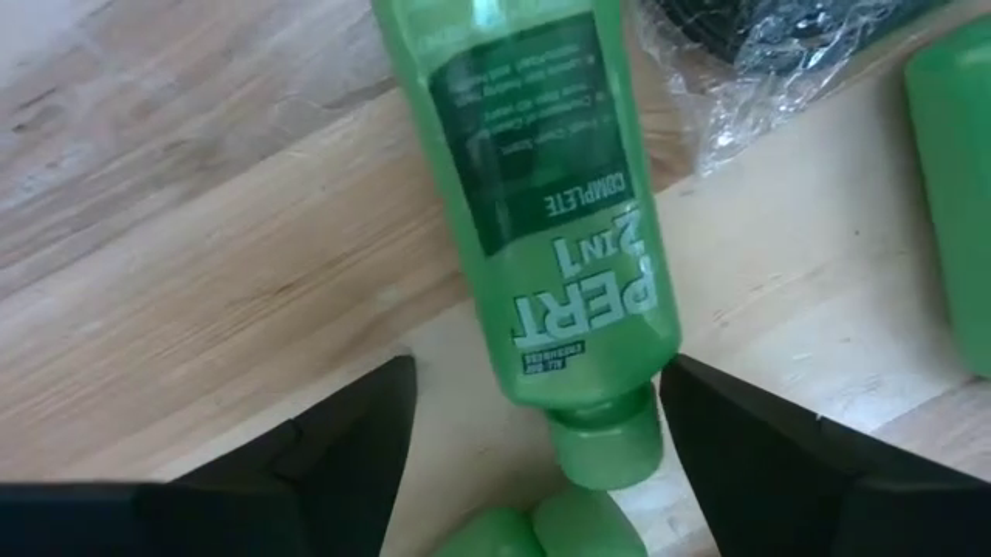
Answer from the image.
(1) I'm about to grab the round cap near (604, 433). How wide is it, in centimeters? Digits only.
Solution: 2.1
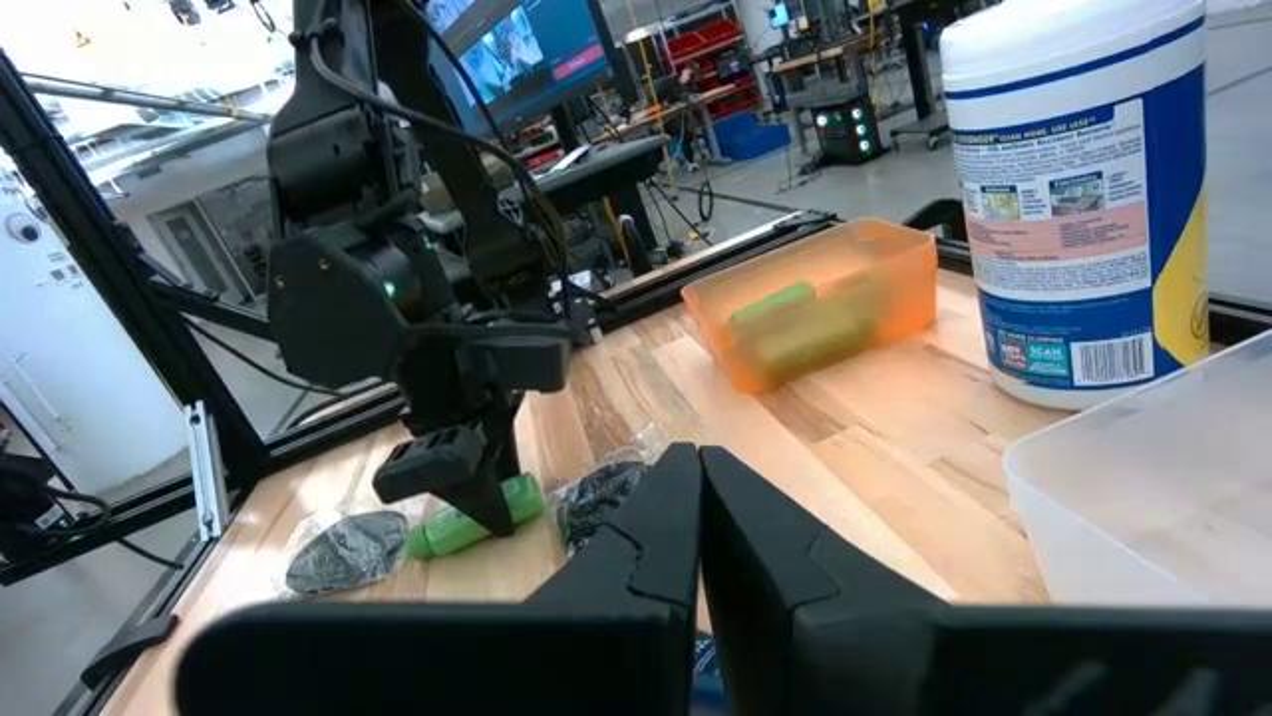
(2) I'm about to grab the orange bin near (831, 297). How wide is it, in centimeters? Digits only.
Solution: 18.1
